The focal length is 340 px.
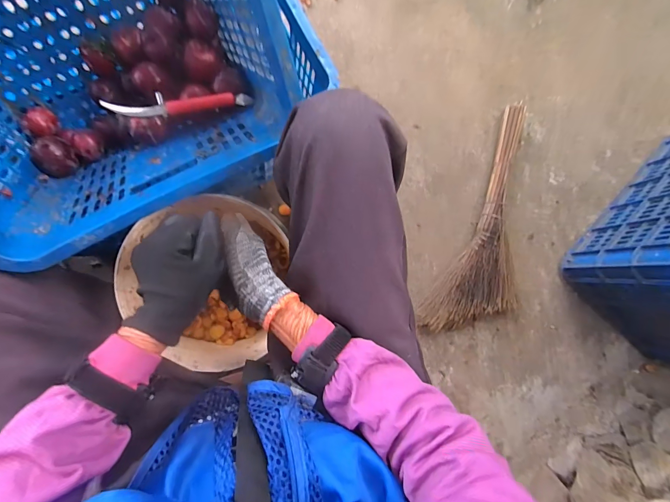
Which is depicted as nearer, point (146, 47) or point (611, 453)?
point (146, 47)

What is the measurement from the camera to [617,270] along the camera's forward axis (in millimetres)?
721

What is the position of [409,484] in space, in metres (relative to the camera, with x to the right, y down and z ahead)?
(0.064, 0.199, 0.285)

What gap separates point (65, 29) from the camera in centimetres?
48.8

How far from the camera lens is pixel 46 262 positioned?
37.0 centimetres

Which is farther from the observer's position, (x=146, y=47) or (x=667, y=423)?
(x=667, y=423)

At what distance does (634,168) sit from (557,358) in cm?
55.3

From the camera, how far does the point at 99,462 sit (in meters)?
0.263

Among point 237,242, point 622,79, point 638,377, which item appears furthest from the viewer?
point 622,79

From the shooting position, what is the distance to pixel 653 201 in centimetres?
76.8

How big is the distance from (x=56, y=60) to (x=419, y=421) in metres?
0.679

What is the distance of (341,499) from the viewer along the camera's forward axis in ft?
0.899

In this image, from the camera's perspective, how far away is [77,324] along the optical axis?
15.53 inches

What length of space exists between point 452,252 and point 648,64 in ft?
2.539

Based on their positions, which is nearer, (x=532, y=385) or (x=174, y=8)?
(x=174, y=8)

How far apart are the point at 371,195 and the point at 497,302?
0.606 metres

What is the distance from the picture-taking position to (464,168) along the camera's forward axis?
0.828m

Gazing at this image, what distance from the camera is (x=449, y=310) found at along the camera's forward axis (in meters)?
0.771

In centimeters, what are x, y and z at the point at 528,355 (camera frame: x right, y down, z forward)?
(48.8, 26.4, 84.4)

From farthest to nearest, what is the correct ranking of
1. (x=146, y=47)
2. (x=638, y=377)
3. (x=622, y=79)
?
(x=622, y=79) > (x=638, y=377) > (x=146, y=47)

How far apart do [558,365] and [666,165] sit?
0.567 metres

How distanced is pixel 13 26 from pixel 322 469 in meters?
0.689

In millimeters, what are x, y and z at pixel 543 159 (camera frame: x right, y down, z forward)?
(550, -242, 885)
